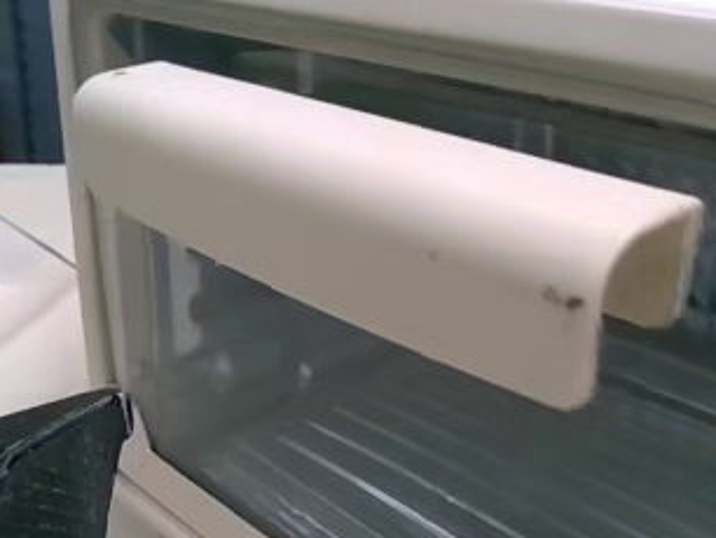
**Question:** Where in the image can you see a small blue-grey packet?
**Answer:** can't see any small blue-grey packet

**Question:** Locate the cream handle bar with one point.
**Answer:** (373,225)

